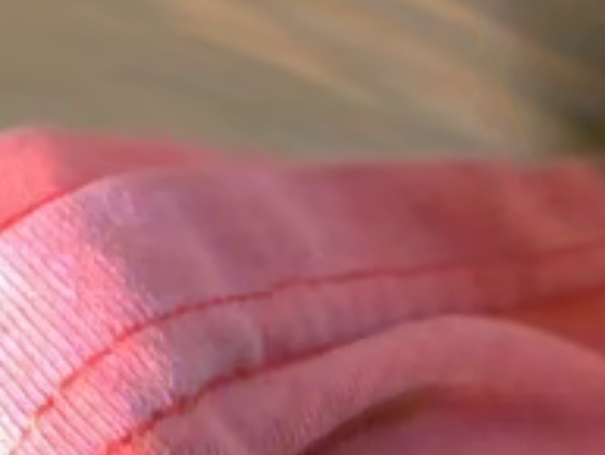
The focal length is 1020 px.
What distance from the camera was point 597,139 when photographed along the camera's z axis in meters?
0.276

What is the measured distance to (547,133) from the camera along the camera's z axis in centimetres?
27.8

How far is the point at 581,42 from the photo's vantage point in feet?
0.919

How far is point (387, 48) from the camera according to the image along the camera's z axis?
0.286 metres

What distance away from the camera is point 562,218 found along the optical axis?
0.877ft

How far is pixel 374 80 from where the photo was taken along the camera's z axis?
0.937ft

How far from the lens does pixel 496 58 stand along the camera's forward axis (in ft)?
0.926
